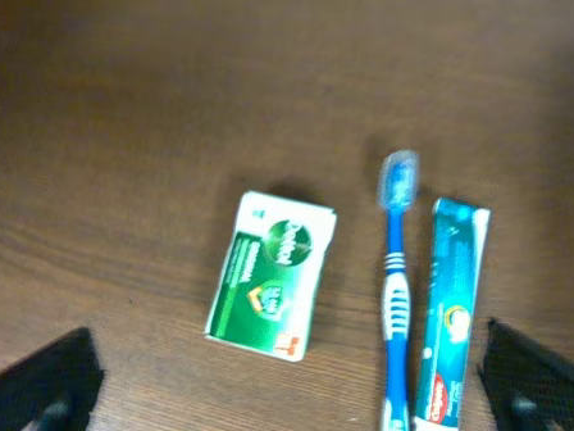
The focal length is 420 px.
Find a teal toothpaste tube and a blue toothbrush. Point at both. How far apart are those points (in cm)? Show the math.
Teal toothpaste tube: pixel (460, 218), depth ≈ 24.7 cm
Blue toothbrush: pixel (400, 169), depth ≈ 25.6 cm
Gap across the image ≈ 4.5 cm
Depth gap = 25.6 - 24.7 = 0.9 cm
Straight-line distance = sqrt(gap across the image^2 + depth gap^2) = sqrt(4.5^2 + 0.9^2) = 4.6 cm
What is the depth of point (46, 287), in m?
0.280
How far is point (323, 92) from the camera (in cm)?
29.3
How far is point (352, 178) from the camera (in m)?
0.275
